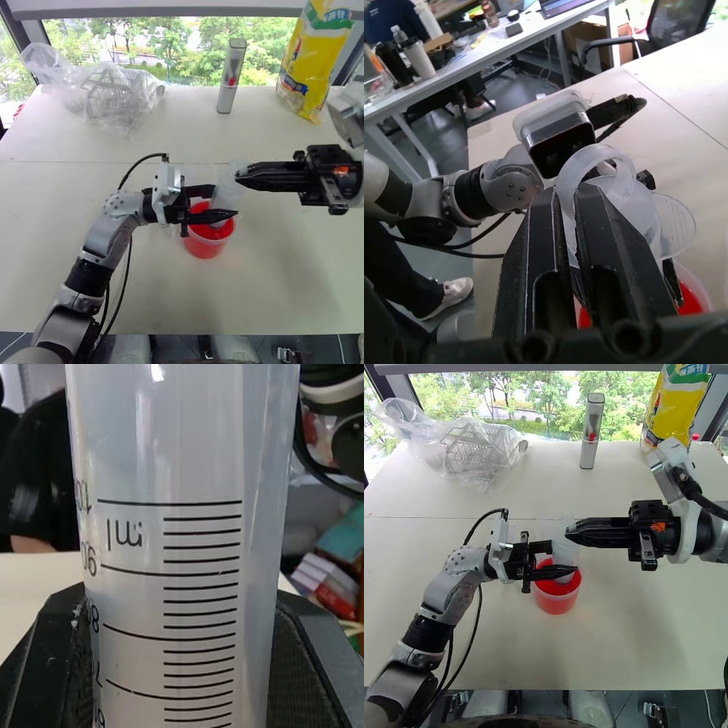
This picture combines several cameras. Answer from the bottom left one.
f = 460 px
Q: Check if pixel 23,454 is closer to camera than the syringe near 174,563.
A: No
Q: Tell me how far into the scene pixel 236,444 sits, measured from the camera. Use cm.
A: Approximately 6.9 centimetres
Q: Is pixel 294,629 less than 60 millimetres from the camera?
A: No
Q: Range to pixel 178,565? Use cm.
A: Approximately 7.0 centimetres
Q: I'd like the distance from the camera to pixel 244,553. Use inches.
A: Approximately 2.9 inches
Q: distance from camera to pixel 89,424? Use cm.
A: Approximately 7.2 centimetres
